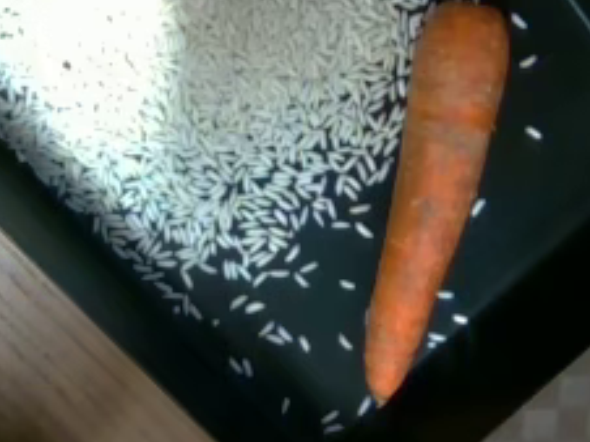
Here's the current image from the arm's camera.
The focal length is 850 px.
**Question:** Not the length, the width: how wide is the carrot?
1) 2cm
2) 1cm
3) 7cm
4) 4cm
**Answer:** 1) 2cm

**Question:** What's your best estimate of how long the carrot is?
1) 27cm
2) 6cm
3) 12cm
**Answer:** 3) 12cm

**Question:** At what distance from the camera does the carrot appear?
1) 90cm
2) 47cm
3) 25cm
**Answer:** 3) 25cm

